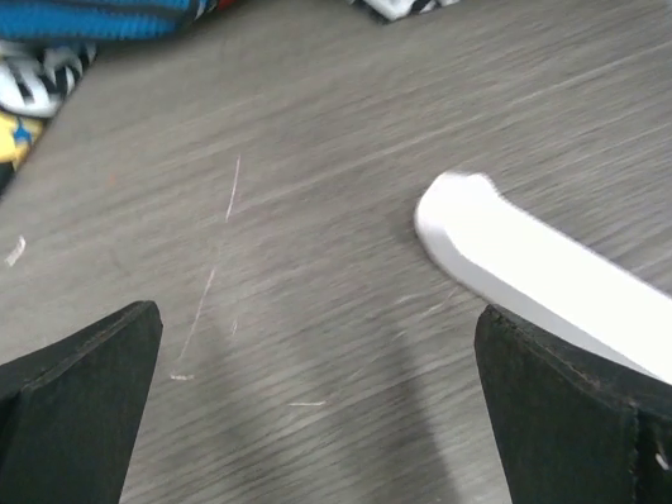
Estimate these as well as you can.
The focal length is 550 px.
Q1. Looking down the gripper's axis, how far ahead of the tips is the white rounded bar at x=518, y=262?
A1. 4.3 centimeters

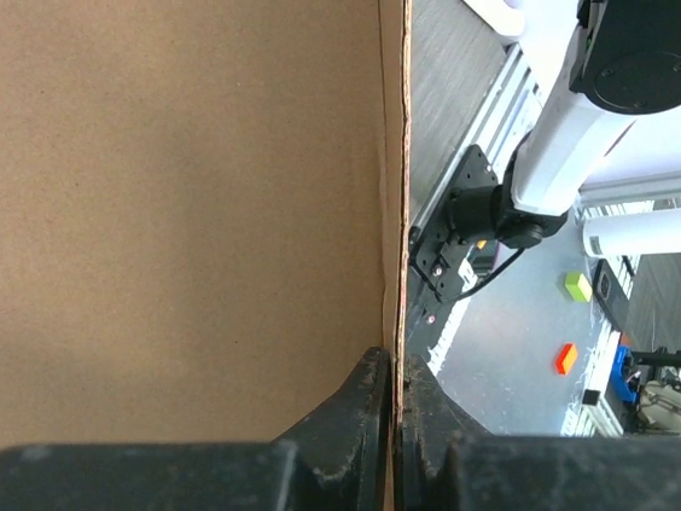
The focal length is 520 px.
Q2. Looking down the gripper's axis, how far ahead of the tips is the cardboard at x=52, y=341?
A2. 9.6 centimeters

